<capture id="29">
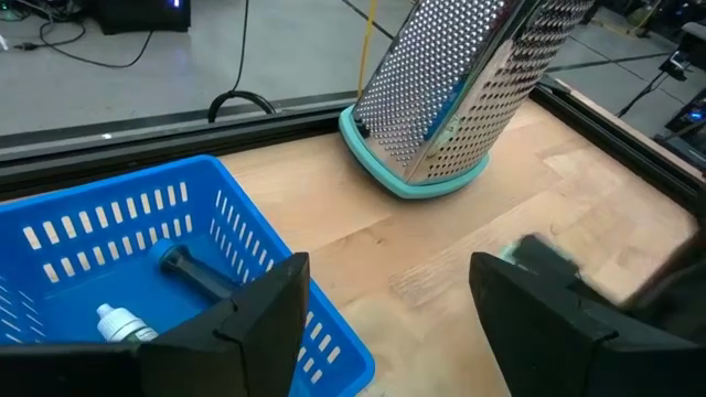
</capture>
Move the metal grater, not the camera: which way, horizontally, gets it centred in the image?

Left.

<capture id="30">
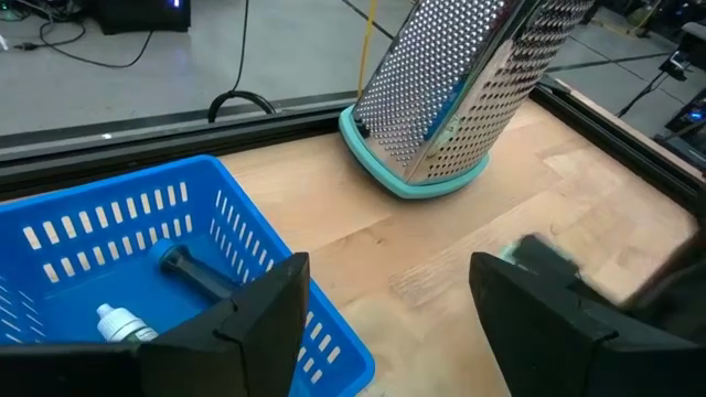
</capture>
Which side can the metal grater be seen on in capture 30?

Right.

